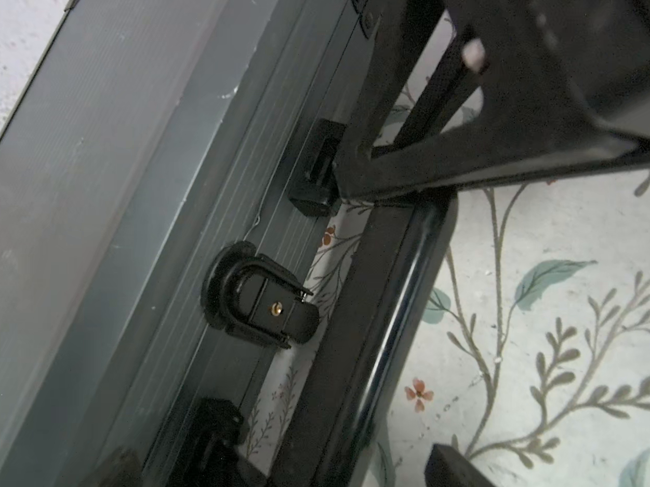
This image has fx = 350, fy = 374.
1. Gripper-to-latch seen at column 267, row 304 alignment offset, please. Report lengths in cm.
0.9 cm to the left, 1.9 cm up
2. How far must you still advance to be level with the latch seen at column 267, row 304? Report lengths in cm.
~4.5 cm
